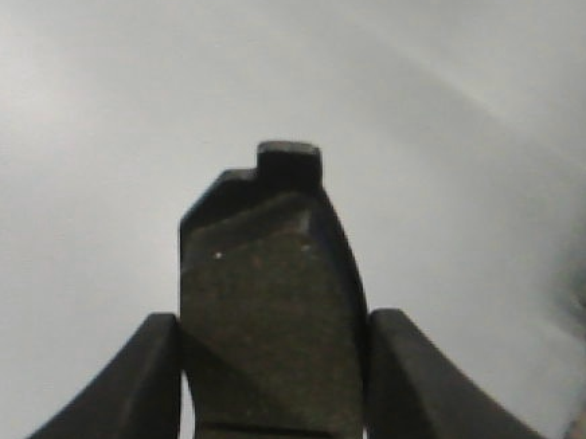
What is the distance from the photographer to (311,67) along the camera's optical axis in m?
1.608

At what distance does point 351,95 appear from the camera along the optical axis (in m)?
1.580

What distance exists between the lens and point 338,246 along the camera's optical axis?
0.383 feet

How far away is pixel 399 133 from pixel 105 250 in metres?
0.719

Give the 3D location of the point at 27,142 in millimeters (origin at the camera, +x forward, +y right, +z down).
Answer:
(1347, -546, -157)

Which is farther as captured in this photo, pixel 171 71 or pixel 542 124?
pixel 542 124

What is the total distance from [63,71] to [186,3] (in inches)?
14.96

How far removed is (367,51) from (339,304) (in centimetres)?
163.2

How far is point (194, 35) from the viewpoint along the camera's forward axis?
1.604 metres

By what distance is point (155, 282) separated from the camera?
1223 mm

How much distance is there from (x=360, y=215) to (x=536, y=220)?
39.6cm

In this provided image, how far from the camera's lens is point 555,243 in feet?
4.726

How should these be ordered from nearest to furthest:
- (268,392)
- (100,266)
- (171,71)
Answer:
1. (268,392)
2. (100,266)
3. (171,71)

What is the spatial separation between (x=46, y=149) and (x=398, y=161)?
75.7 centimetres

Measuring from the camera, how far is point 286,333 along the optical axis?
0.118 meters

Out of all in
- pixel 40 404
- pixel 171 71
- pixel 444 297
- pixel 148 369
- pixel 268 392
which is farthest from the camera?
pixel 171 71

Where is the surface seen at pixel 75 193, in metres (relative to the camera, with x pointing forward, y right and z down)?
(1.299, -0.429, -0.050)

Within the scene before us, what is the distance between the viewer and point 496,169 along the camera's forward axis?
1.529 metres

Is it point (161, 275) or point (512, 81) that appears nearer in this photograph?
point (161, 275)

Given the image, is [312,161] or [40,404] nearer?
[312,161]

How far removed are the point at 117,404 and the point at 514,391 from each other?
49.34 inches

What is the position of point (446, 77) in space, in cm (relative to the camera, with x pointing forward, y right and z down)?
(167.5, 38.8, -36.0)

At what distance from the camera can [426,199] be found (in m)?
1.446
